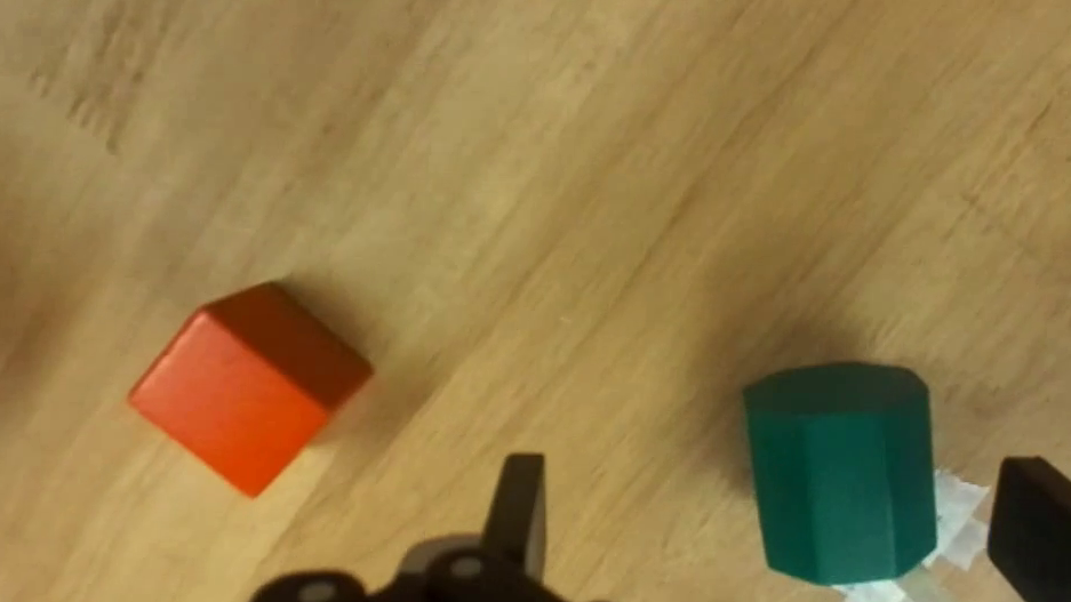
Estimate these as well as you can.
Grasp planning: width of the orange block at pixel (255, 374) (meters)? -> About 0.033 m
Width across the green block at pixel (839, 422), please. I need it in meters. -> About 0.036 m
